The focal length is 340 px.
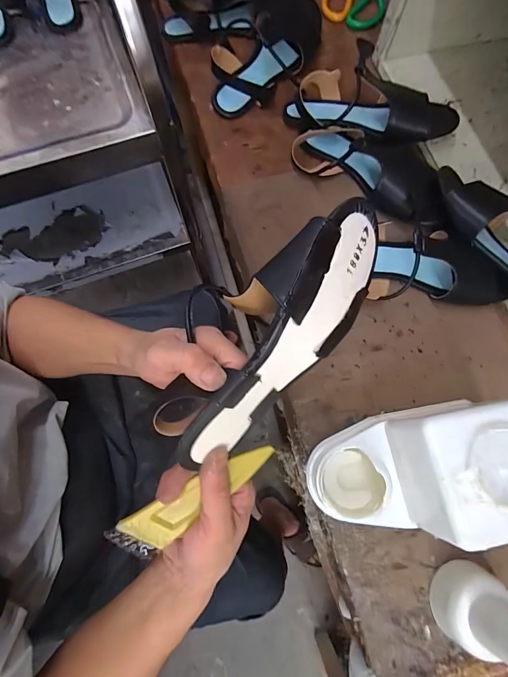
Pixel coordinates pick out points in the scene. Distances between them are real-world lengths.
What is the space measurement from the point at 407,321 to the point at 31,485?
44.7cm

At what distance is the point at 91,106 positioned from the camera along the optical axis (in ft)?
1.57

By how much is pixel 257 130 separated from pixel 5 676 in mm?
628

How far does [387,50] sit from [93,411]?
68.4 centimetres

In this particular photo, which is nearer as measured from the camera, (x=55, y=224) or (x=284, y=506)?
(x=55, y=224)

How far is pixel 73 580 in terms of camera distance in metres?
0.41

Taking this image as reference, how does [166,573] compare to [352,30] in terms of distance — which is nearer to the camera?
[166,573]

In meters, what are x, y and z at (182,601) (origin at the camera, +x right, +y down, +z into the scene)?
(-0.058, 0.214, 0.274)

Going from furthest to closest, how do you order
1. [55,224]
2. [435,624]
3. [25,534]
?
[55,224] → [435,624] → [25,534]

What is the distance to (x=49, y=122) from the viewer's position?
1.545 ft

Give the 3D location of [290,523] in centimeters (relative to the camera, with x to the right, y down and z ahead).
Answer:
(9.7, 49.1, 89.1)

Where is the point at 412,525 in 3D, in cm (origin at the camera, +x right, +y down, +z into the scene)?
(15.3, 18.0, 32.4)

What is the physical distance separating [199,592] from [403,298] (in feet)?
1.24

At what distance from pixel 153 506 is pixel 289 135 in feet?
1.63

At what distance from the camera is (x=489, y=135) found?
0.48m

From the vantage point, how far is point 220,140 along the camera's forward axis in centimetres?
49.5

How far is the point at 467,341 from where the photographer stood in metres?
0.42

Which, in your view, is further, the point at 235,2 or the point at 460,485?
the point at 235,2

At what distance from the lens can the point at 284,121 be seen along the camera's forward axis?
0.49 m

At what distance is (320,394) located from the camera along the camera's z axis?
1.284 feet

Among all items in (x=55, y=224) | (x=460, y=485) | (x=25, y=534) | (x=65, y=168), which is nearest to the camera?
(x=460, y=485)

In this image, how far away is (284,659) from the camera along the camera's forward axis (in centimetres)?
87.7

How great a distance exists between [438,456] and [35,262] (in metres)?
0.80
